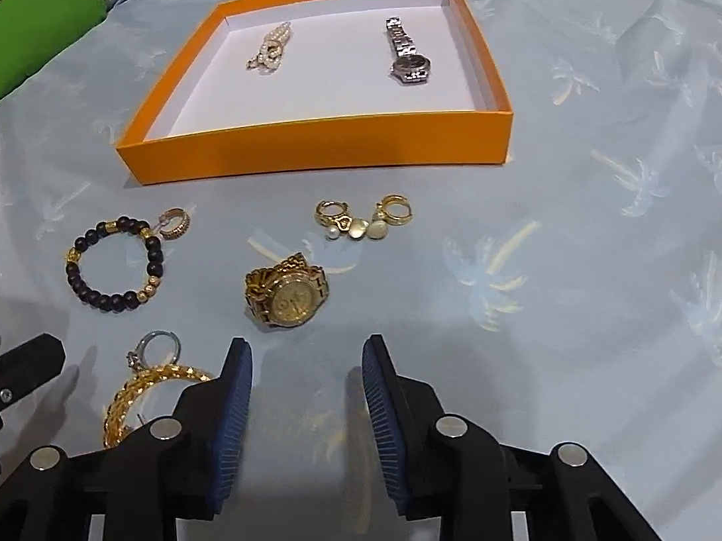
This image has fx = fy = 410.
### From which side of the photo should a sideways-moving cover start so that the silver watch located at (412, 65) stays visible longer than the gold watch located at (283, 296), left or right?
Left.

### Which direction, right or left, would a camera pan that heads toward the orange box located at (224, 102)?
Left.

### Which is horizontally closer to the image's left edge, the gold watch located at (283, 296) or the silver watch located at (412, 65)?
The gold watch.

